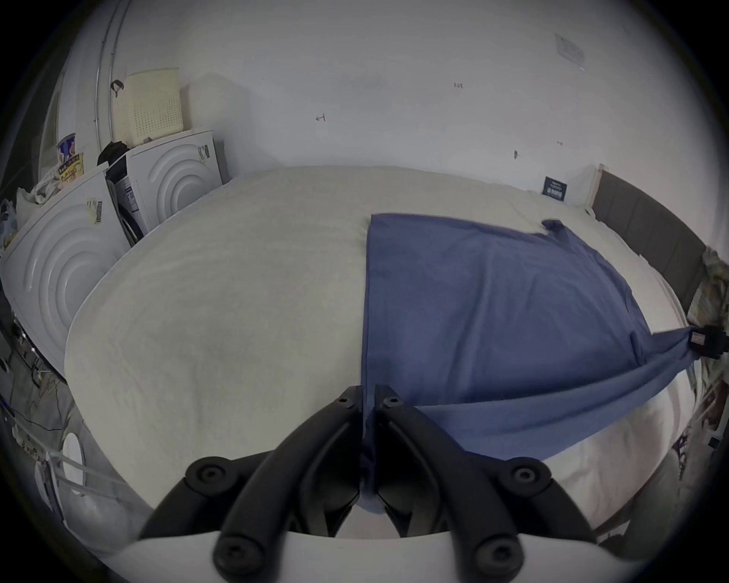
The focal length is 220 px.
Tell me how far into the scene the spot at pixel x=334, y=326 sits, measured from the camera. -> Around 226 mm.
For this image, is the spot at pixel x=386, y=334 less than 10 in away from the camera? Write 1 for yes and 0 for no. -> 1
